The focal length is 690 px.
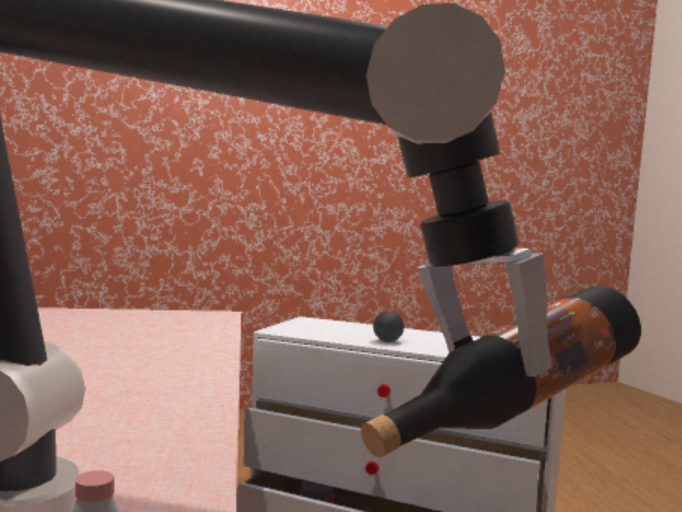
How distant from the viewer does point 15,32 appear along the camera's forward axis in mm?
641

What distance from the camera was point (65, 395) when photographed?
720mm

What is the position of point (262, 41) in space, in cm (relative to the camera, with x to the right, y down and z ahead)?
(-6.7, -18.1, 59.4)

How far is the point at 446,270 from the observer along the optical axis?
26.42 inches

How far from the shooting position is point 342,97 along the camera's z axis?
1.954 feet

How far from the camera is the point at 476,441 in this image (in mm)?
1537

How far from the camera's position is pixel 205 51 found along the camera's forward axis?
0.605 metres

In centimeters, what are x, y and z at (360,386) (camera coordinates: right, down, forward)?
(3.9, 26.8, 141.9)

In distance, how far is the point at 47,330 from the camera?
166.1cm

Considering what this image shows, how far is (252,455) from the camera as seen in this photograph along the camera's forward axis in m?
1.470

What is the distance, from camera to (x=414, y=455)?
1334mm
